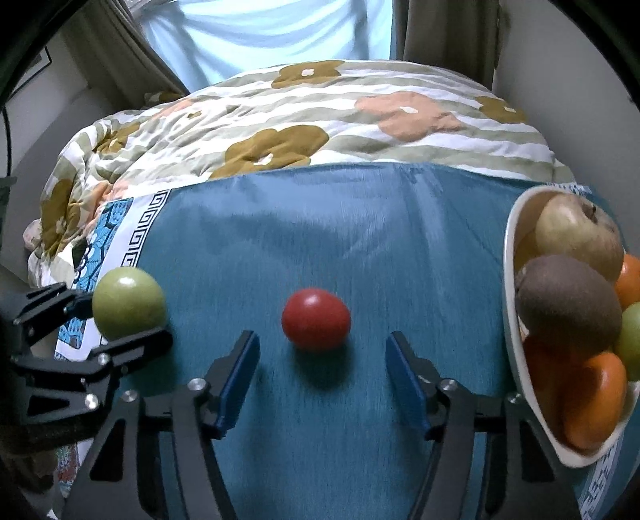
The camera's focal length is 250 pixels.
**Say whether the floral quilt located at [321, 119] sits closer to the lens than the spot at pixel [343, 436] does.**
no

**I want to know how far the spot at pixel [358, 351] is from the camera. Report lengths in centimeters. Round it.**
12 centimetres

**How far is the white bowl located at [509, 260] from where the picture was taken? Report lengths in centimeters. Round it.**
10 centimetres

